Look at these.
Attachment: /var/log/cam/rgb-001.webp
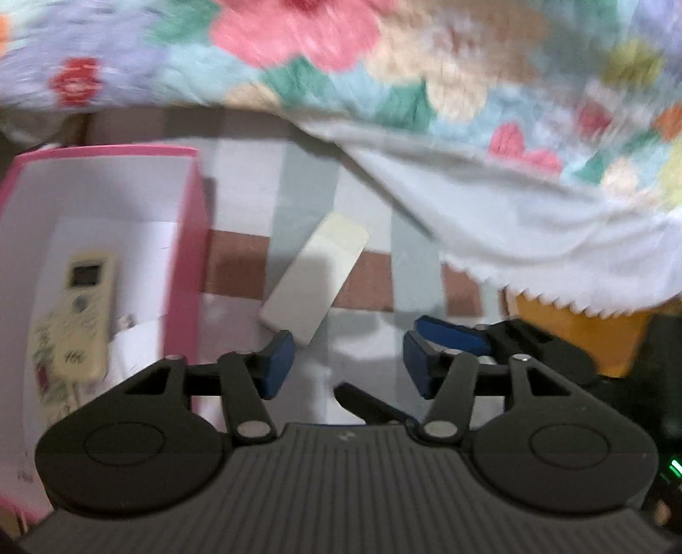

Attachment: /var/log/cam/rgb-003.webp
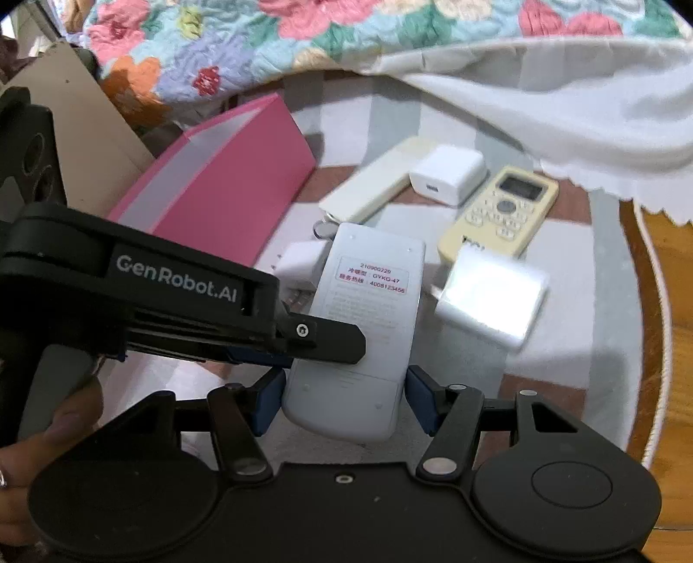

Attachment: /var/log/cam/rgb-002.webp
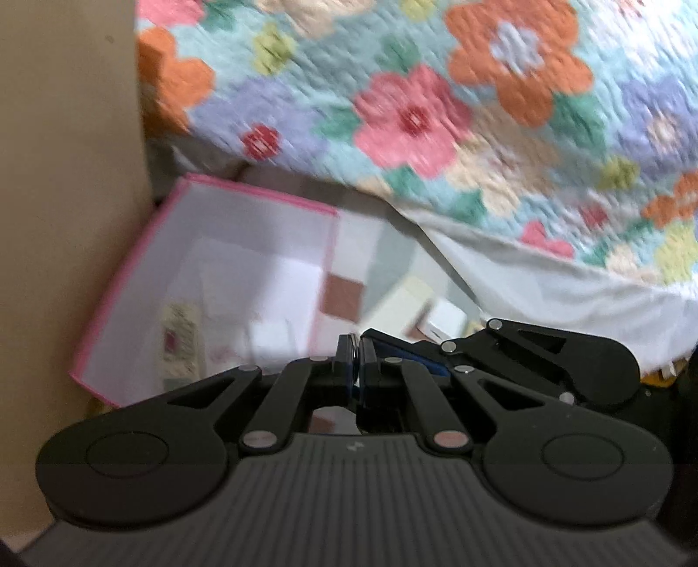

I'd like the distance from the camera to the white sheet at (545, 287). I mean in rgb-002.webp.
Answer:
I'd say 47.2 cm.
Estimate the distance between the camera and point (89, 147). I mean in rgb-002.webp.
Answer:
Roughly 18.6 cm.
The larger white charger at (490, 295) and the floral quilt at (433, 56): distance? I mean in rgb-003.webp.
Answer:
Roughly 25.5 cm.
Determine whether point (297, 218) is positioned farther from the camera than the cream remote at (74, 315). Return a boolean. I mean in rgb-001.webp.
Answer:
True
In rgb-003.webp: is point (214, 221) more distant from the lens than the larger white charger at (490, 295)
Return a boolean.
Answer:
True
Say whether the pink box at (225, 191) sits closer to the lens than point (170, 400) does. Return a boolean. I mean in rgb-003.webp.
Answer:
False
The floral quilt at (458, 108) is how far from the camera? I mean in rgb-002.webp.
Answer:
It's about 35.7 cm away.
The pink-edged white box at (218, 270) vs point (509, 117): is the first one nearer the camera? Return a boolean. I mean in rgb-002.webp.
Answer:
False
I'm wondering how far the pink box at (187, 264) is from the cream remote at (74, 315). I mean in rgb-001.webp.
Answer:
13.1 cm or so.
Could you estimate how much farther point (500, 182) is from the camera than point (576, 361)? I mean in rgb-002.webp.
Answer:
I'd say 28.4 cm.
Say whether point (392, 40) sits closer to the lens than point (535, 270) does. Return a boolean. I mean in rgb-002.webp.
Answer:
True
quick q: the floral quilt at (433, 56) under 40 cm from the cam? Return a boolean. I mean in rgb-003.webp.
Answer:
True
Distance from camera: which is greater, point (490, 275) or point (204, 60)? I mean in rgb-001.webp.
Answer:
Looks like point (490, 275).
